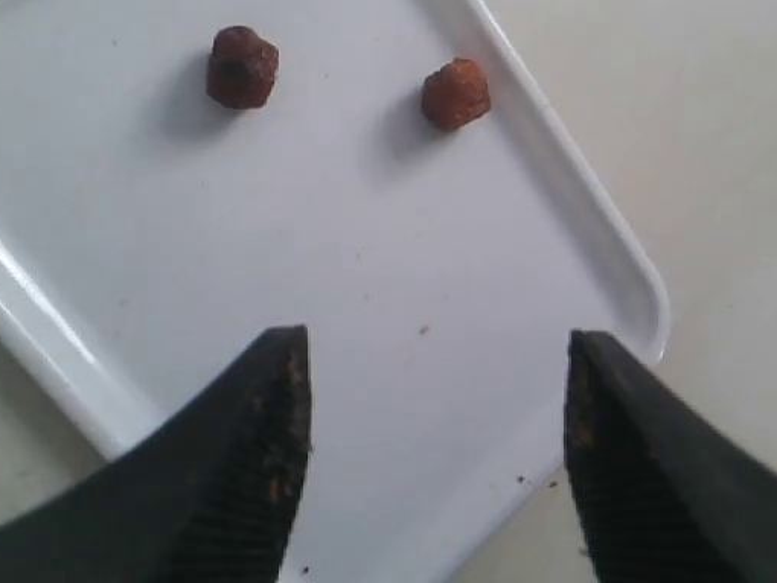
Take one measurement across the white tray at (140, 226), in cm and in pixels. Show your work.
Physical size ≈ 20.0 cm
Edges: (36, 378), (523, 65)
Apparent size = √((523 - 36)² + (378 - 65)²) = 579 px
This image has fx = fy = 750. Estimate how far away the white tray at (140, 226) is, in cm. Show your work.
Distance = focal length · physical size / apparent size = 750 · 20.0 / 579 = 25.9 cm
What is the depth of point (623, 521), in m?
0.09
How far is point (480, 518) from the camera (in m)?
0.29
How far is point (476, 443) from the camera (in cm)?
28.6
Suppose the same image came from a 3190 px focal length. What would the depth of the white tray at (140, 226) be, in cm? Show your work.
Distance = focal length · physical size / apparent size = 3190 · 20.0 / 579 = 110.2 cm
